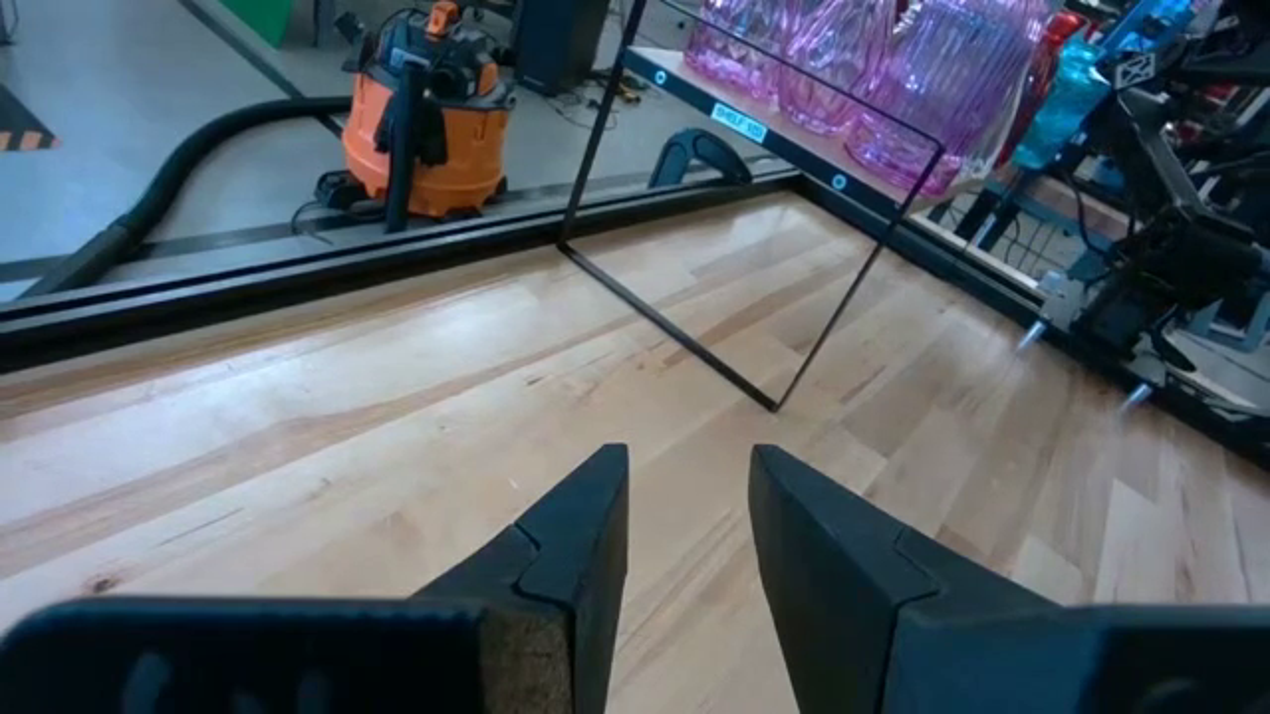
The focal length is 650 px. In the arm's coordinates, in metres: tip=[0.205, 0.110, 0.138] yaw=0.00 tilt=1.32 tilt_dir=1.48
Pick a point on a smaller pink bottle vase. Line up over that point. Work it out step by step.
Smaller pink bottle vase: at (721, 58)
Where the gripper would land: below the picture
Error right in the picture ≈ 0.038 m
Error up in the picture ≈ 0.351 m
Picture right, in the arm's axes = (cos(yaw), sin(yaw)) = (cos(0.00), sin(0.00)) = (1.000, 0.000)
Picture up, in the arm's axes = (-sin(yaw), cos(yaw)) = (0.000, 1.000)
Move = error right × picture right + error up × picture up = 0.038 × (1.000, 0.000) + 0.351 × (0.000, 1.000) = (0.038, 0.351) m
Target = tip + move = (0.205, 0.110) + (0.038, 0.351) = (0.243, 0.461) m
Distance to move = √(0.038² + 0.351²) = 0.353 m
Lined up already (within 0.02 m)? 0.353 ≥ 0.02, so no
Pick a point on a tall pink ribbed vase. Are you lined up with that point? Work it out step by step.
Tall pink ribbed vase: at (945, 82)
Where the gripper would land: below the picture
Error right in the picture ≈ 0.139 m
Error up in the picture ≈ 0.272 m
Picture right, in the arm's axes = (cos(yaw), sin(yaw)) = (cos(0.00), sin(0.00)) = (1.000, 0.000)
Picture up, in the arm's axes = (-sin(yaw), cos(yaw)) = (0.000, 1.000)
Move = error right × picture right + error up × picture up = 0.139 × (1.000, 0.000) + 0.272 × (0.000, 1.000) = (0.139, 0.272) m
Target = tip + move = (0.205, 0.110) + (0.139, 0.272) = (0.344, 0.382) m
Distance to move = √(0.139² + 0.272²) = 0.305 m
Lined up (within 0.02 m)? 0.305 ≥ 0.02, so no
